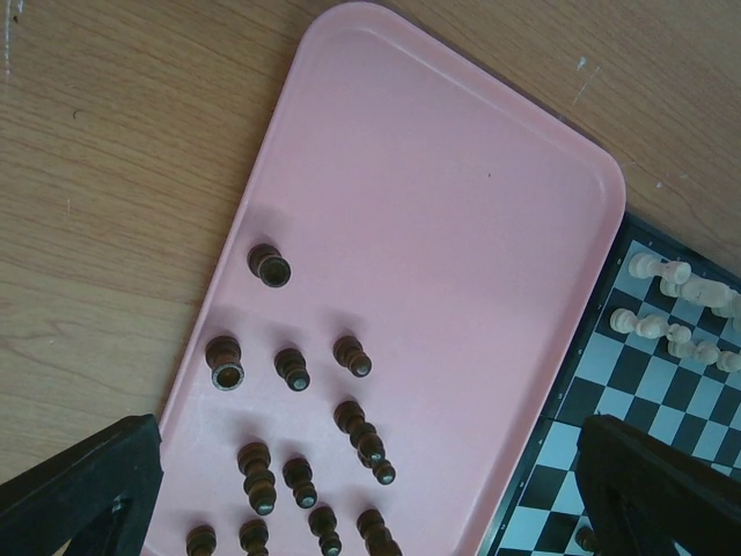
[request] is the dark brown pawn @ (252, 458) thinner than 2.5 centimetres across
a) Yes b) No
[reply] a
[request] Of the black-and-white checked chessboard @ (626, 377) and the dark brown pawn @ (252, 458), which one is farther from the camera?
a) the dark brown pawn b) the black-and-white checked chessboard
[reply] b
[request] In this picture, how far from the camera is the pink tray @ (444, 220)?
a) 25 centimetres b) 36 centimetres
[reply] a
